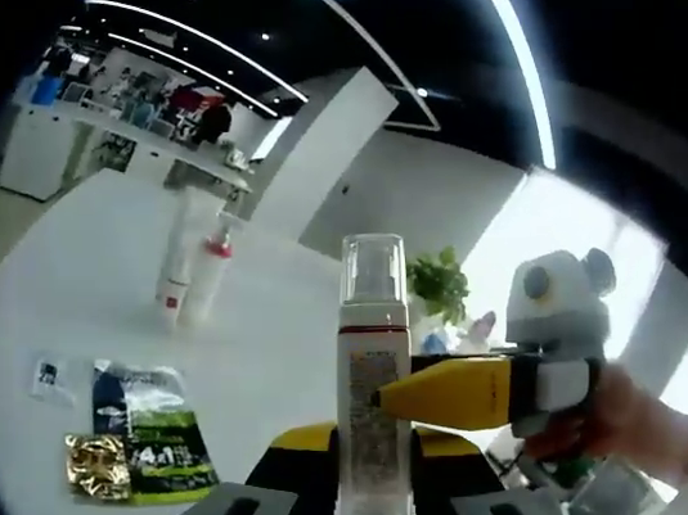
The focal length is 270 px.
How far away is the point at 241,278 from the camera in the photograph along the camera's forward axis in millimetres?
603

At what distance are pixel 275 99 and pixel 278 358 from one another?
5.516m

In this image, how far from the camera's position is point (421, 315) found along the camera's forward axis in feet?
3.609

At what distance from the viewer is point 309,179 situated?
2.747m

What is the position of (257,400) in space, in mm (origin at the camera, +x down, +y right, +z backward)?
(174, -115, -299)

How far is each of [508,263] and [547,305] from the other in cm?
241.8

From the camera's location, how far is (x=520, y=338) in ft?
0.489

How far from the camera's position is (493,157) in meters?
2.505

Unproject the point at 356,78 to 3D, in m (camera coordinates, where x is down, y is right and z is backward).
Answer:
(-1.899, 0.064, -2.420)

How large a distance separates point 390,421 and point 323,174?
2889 millimetres

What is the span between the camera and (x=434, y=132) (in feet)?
9.953

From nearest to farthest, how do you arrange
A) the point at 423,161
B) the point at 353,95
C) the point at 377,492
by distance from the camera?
the point at 377,492 < the point at 353,95 < the point at 423,161

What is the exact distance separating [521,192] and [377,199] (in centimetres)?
164.5

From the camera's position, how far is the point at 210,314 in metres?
0.408

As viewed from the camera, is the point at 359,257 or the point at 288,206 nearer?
the point at 359,257

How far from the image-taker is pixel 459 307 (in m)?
1.138

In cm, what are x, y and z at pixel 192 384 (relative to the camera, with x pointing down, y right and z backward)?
(13.7, -18.3, -25.7)

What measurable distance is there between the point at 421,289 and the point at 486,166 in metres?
2.136

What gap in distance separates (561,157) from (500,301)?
1648 millimetres

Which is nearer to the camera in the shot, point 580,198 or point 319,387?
point 319,387

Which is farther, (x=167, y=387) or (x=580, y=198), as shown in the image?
(x=580, y=198)

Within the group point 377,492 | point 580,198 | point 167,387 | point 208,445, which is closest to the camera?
point 377,492

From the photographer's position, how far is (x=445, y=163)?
9.286ft
